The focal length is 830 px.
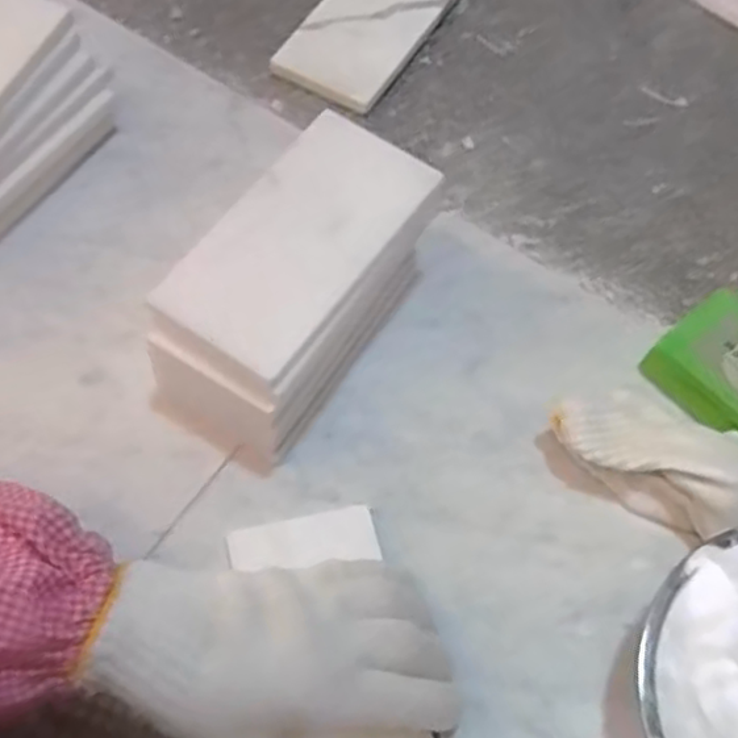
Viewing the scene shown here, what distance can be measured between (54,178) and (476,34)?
31.7 cm

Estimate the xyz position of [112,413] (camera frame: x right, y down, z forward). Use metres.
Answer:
(-0.141, 0.025, 0.449)

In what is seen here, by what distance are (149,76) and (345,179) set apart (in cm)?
21.8

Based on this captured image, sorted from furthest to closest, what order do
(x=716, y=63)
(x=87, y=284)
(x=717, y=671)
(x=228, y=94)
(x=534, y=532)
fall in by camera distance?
1. (x=716, y=63)
2. (x=228, y=94)
3. (x=87, y=284)
4. (x=534, y=532)
5. (x=717, y=671)

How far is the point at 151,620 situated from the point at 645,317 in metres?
0.346

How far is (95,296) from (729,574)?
1.210 ft

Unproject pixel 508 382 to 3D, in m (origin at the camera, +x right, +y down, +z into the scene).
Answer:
(0.079, 0.009, 0.480)

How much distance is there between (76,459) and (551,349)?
0.275 m

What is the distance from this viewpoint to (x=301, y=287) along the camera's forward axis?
40.1cm

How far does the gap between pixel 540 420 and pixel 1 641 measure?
297 mm

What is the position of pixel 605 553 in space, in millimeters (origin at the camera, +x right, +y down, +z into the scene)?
(123, 97, 431)

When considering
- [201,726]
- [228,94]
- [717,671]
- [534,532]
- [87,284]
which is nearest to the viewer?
[201,726]

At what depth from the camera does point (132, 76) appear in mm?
567

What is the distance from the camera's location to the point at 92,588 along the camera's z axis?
0.321 meters

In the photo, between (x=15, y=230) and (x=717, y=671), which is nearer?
(x=717, y=671)

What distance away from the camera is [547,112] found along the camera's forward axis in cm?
59.7

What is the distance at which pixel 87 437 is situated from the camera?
0.442 metres

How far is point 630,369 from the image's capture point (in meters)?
0.491

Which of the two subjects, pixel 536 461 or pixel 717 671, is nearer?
pixel 717 671

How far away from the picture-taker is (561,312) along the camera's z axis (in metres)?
0.508

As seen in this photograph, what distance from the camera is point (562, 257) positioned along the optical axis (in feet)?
1.751

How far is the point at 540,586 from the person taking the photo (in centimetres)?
41.9
